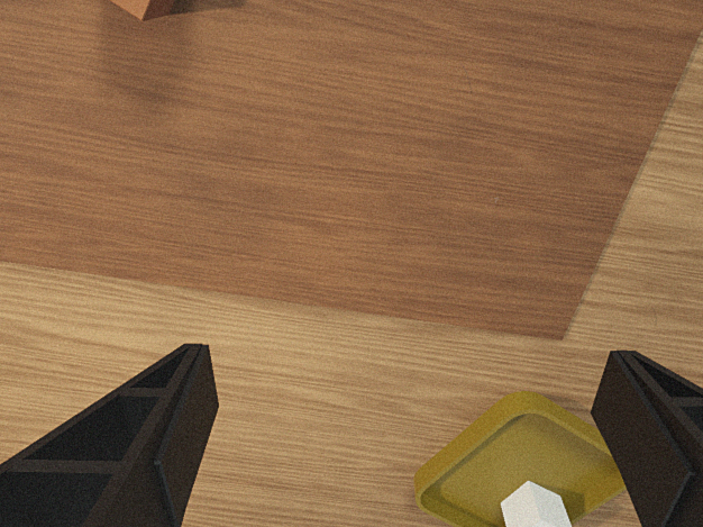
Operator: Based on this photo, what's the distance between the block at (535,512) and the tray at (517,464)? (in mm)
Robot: 26mm
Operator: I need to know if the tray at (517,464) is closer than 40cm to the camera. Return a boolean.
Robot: true
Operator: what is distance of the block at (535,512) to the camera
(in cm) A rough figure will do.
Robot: 29cm
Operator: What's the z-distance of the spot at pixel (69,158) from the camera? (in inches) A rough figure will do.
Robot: 9in
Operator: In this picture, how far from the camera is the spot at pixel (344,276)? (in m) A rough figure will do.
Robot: 0.24m
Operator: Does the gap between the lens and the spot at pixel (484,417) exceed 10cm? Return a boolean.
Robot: true
